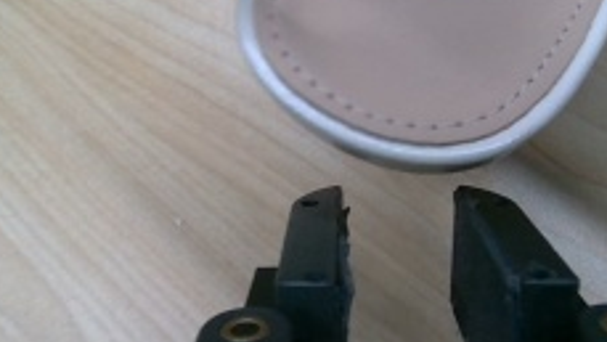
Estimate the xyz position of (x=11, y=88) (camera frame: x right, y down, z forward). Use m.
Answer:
(-0.078, -0.022, 0.163)

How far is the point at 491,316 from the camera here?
0.256 ft

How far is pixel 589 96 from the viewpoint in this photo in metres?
0.141

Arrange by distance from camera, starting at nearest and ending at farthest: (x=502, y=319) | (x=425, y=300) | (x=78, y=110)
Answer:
(x=502, y=319) → (x=425, y=300) → (x=78, y=110)

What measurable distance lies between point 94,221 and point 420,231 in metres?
0.081

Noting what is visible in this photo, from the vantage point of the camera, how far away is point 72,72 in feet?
0.531

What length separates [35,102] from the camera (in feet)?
0.527

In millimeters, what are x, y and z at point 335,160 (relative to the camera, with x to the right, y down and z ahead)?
(8, -3, 145)

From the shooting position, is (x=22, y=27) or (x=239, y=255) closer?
(x=239, y=255)

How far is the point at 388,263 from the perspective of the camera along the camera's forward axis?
13.5 centimetres

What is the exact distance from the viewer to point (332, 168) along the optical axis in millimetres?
144

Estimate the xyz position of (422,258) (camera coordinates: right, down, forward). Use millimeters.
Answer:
(28, 21, 134)

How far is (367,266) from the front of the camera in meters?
0.136

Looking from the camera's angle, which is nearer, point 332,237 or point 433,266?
point 332,237

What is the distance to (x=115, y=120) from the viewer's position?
156mm

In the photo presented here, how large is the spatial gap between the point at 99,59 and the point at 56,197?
0.039m

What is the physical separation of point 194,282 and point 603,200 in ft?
0.328

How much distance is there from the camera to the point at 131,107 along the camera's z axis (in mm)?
156

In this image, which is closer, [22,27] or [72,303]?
[72,303]

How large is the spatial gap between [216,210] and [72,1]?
75 mm

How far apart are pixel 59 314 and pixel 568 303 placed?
0.389 ft

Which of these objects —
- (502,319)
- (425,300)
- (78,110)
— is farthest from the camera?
(78,110)
